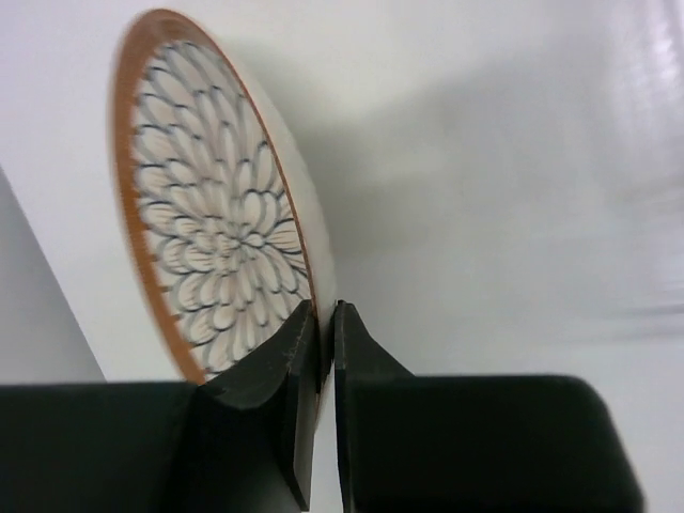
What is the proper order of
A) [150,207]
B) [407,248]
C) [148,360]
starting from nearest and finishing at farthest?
[407,248] < [150,207] < [148,360]

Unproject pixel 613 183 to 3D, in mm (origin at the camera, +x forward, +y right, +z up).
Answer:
(166, 107, 29)

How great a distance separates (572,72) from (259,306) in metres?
0.163

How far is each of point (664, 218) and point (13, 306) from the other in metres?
0.561

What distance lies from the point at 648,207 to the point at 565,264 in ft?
0.124

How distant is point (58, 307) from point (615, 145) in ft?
1.792

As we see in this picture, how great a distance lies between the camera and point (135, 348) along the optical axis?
35.7 centimetres

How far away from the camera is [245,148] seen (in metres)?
0.182

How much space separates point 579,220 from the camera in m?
0.176

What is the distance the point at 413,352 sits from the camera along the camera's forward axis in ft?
0.754

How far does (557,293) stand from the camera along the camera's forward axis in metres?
0.189

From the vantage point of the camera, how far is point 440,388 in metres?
0.033

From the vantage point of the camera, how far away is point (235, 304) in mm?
206

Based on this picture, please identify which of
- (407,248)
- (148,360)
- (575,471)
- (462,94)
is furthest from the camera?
(148,360)

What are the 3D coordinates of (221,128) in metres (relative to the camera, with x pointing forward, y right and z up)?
(0.189, -0.056, 0.058)

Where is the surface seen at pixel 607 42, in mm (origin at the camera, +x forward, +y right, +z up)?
(153, 97, 79)

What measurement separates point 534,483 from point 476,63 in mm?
180

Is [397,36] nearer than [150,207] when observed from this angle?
Yes

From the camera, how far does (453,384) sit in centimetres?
3.4

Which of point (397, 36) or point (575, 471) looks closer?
point (575, 471)

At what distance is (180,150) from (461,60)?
0.140 metres

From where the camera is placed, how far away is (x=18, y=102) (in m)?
0.324

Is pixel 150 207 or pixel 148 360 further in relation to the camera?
pixel 148 360
